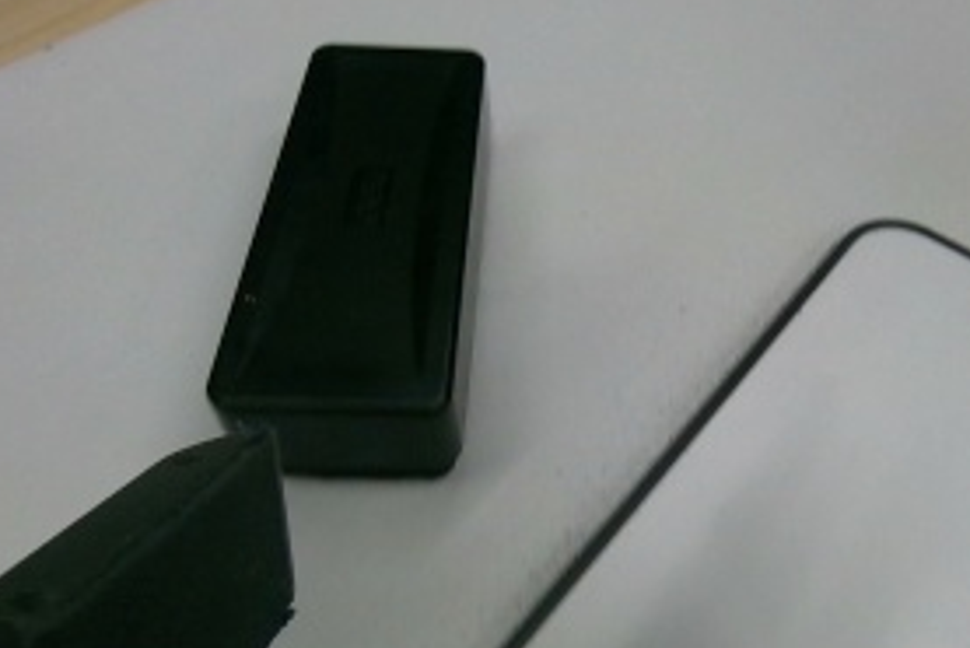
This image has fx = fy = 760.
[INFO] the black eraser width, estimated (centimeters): 5.0
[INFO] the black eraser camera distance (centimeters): 17.2
